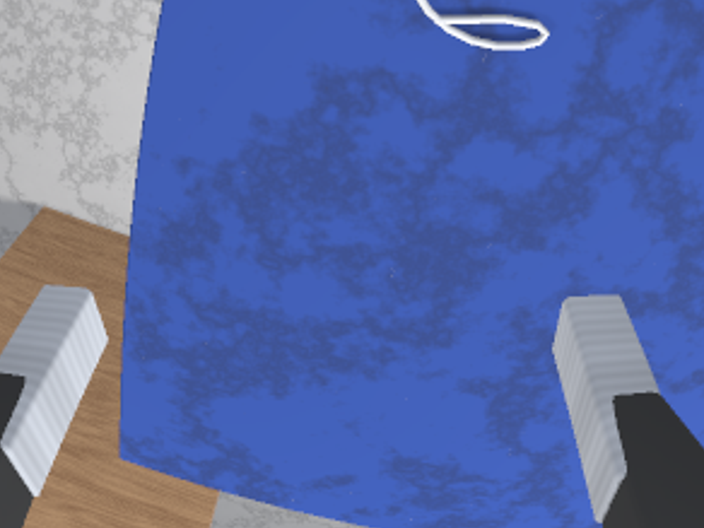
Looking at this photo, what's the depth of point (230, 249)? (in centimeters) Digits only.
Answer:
45.7
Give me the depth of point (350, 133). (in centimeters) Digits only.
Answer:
38.9
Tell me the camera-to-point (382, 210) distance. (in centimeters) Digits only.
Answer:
42.2
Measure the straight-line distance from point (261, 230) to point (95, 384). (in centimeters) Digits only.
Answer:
103.3
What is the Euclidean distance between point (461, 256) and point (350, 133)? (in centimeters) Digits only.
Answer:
11.9
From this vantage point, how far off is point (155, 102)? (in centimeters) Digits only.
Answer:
38.9
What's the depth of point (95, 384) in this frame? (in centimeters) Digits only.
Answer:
130.3
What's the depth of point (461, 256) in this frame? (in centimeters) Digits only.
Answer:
43.9
